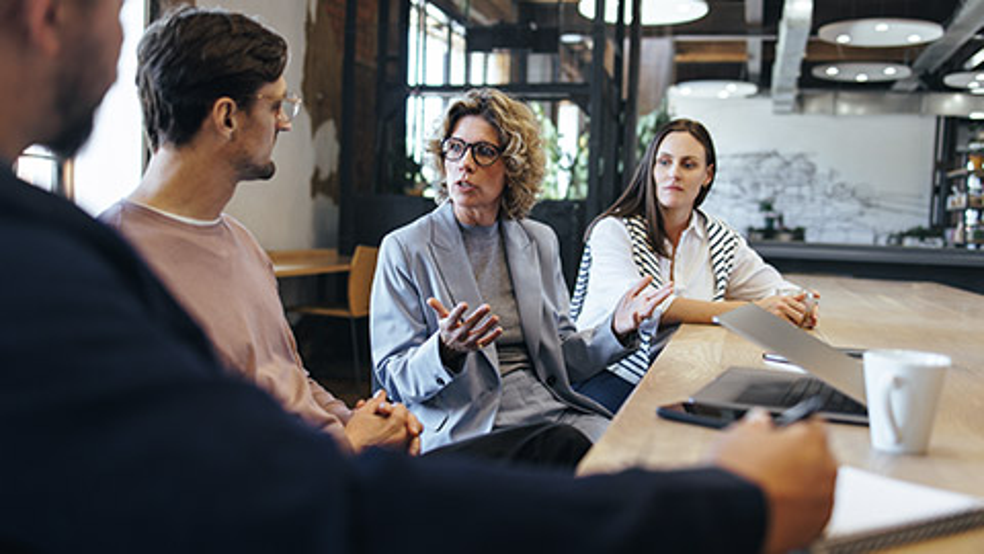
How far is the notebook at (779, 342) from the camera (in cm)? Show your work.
Edge pixels: (691, 397), (867, 418)
Real size across the view ≈ 23.7 cm
Apparent size = √((867 - 691)² + (418 - 397)²) = 177 px
Focal length ≈ 800 px
Depth = focal length × real size / apparent size = 800 × 23.7 / 177 = 107.1 cm
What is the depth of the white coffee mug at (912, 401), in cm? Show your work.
Edge pixels: (906, 350), (906, 454)
Real size across the view ≈ 11.0 cm
Apparent size = 454 - 350 = 104 px
Depth = focal length × real size / apparent size = 800 × 11.0 / 104 = 84.6 cm
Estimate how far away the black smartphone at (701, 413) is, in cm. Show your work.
Edge pixels: (658, 407), (736, 421)
Real size across the view ≈ 9.7 cm
Apparent size = √((736 - 658)² + (421 - 407)²) = 79 px
Depth = focal length × real size / apparent size = 800 × 9.7 / 79 = 98.2 cm
